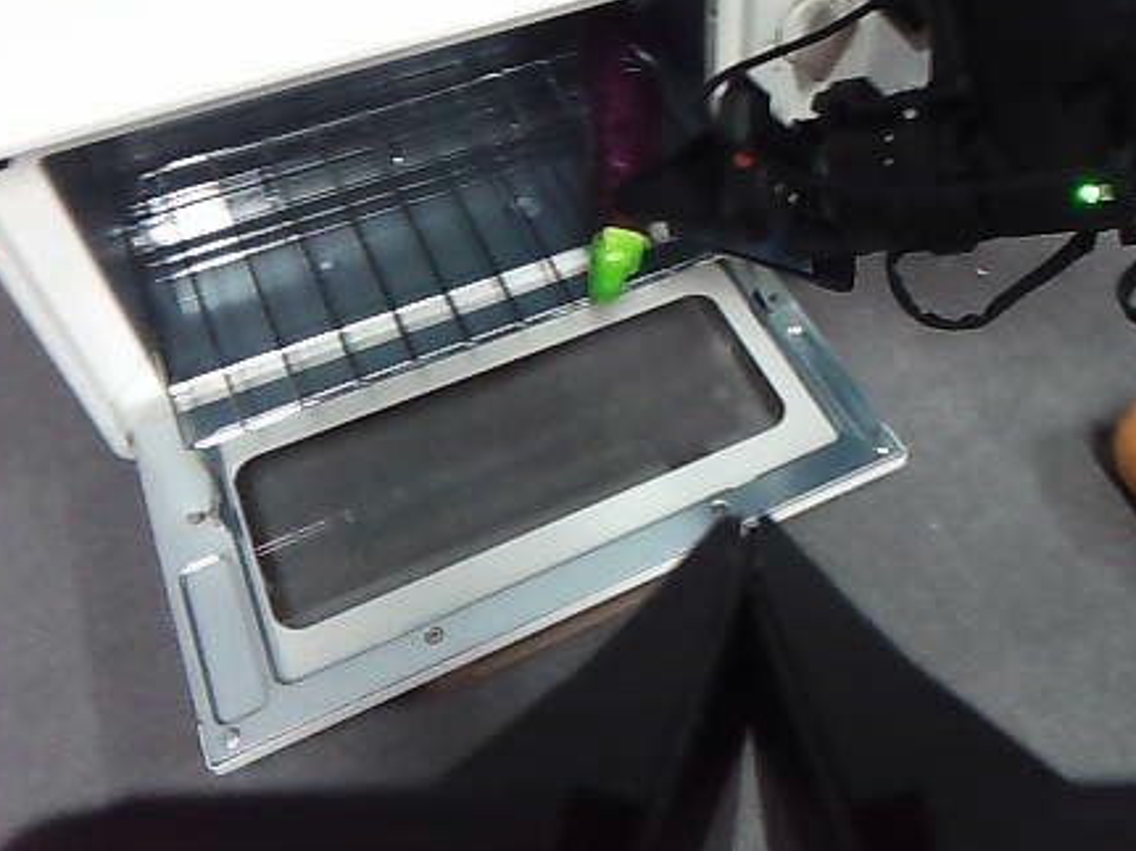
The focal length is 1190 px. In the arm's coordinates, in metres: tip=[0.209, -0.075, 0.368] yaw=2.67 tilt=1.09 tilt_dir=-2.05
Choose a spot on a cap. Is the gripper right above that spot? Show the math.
Cap: pixel (618, 256)
Going straight down, the gripper lands: below the picture
Error right in the picture ≈ -0.052 m
Error up in the picture ≈ 0.317 m
Picture right, in the arm's axes = (cos(yaw), sin(yaw)) = (cos(2.67), sin(2.67)) = (-0.891, 0.454)
Picture up, in the arm's axes = (-sin(yaw), cos(yaw)) = (-0.454, -0.891)
Move = error right × picture right + error up × picture up = -0.052 × (-0.891, 0.454) + 0.317 × (-0.454, -0.891) = (-0.098, -0.306) m
New position = tip + move = (0.209, -0.075) + (-0.098, -0.306) = (0.111, -0.381) m
Length of the move = √((-0.098)² + (-0.306)²) = 0.321 m
Lined up (within 0.02 m)? 0.321 ≥ 0.02, so no
